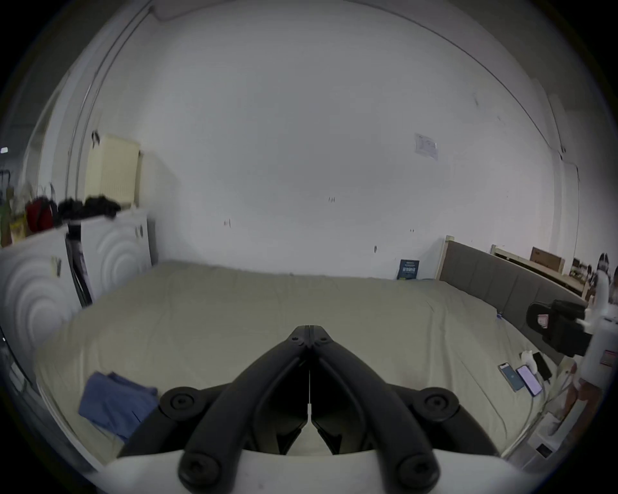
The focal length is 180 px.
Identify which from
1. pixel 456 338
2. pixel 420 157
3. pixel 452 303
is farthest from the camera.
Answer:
pixel 420 157

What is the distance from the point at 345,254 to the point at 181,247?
114.9cm

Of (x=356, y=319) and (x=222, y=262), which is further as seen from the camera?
(x=222, y=262)

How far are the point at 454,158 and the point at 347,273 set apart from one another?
1.294 m

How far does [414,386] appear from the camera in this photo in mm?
356

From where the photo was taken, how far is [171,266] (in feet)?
3.033

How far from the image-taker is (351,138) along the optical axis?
3.303 feet

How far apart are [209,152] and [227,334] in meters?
1.072

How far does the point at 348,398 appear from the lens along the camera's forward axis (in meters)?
0.050

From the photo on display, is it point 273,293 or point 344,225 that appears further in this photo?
point 344,225

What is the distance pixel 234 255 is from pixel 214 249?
14.7 centimetres

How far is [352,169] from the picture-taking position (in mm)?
1058

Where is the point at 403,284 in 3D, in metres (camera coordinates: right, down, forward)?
(0.607, 0.239, 1.068)

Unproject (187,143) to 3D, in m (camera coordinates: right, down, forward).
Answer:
(-0.823, -0.708, 0.929)

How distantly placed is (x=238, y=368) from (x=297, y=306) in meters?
0.382

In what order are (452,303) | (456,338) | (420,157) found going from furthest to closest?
(420,157)
(452,303)
(456,338)

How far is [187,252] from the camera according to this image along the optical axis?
110.8 centimetres

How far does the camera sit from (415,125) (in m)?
0.990

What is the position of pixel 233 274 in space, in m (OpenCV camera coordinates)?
(-0.429, 0.150, 0.976)

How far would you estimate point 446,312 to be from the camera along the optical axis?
0.704 meters

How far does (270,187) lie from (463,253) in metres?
1.345

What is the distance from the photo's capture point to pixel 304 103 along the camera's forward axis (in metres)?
0.927
